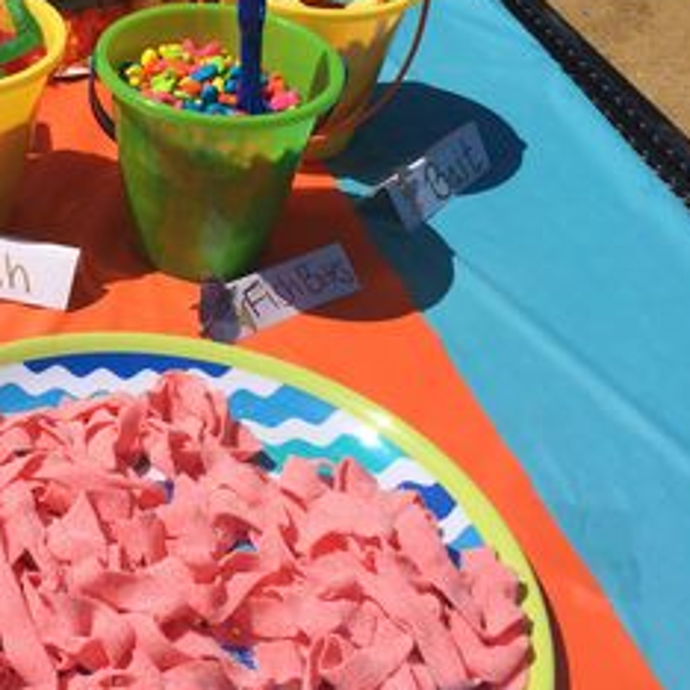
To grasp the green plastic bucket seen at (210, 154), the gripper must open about 11.5 cm.
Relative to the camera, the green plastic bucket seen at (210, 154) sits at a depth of 130.0 cm.
